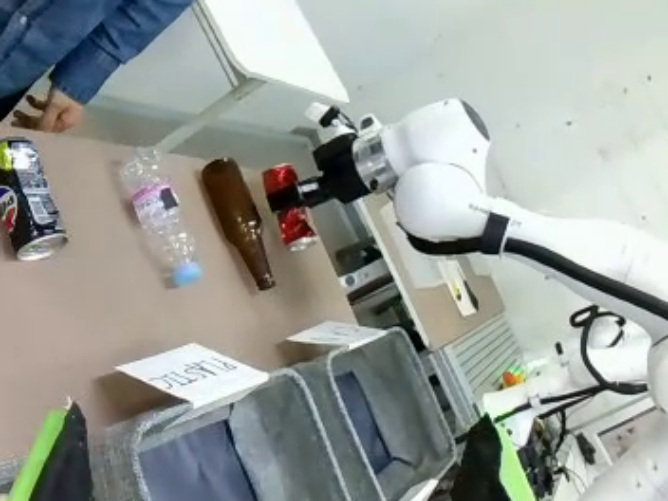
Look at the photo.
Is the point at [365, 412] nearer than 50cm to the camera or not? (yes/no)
No.
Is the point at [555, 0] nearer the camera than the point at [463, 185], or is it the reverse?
point at [463, 185]
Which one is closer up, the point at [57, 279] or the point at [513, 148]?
point at [57, 279]
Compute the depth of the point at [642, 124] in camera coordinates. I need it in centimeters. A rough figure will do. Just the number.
335
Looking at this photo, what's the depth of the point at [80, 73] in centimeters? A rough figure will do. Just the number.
76
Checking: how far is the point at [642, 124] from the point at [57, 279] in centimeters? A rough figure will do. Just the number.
338
